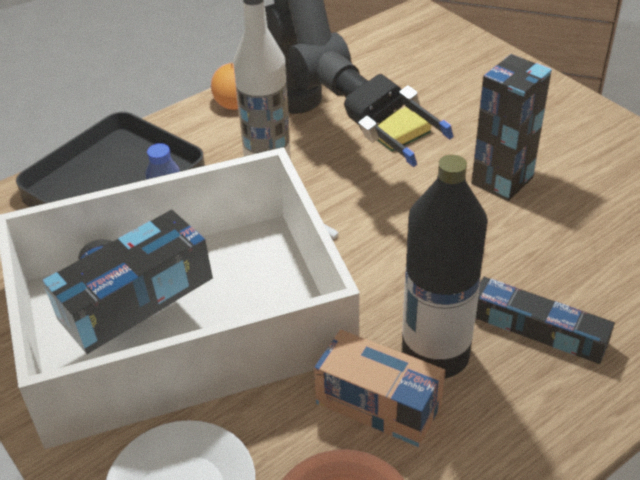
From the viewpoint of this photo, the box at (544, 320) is 115 centimetres away.
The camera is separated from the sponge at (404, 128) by 148 centimetres.
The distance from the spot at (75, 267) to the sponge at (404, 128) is 61 centimetres.
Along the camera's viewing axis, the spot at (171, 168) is 130 centimetres out.
